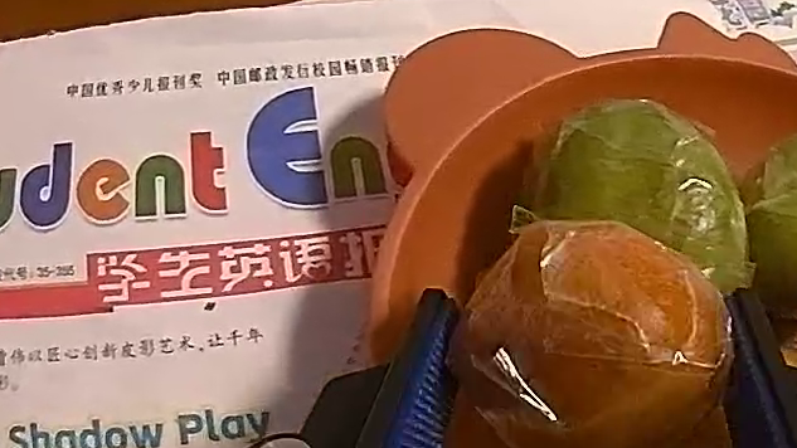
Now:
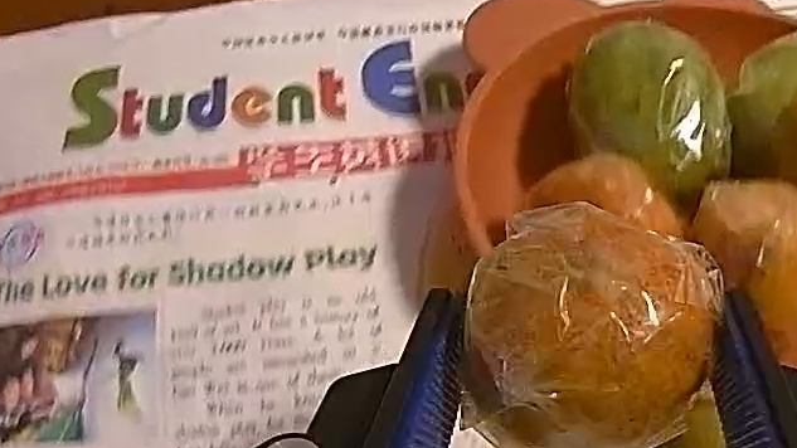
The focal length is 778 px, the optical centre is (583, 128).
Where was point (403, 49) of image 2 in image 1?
[304, 102]
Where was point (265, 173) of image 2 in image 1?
[121, 292]
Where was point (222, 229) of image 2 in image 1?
[70, 377]
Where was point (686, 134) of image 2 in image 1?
hidden
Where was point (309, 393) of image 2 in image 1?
out of view
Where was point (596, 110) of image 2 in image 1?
hidden
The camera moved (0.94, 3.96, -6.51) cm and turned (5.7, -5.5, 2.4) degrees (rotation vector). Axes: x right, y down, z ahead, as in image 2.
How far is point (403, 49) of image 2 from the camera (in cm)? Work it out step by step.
Match in image 1: (304, 102)
Lens distortion: too large to triangulate
Depth ≈ 24.7 cm
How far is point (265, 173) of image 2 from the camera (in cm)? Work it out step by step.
Match in image 1: (121, 292)
Lens distortion: too large to triangulate
Depth ≈ 20.8 cm
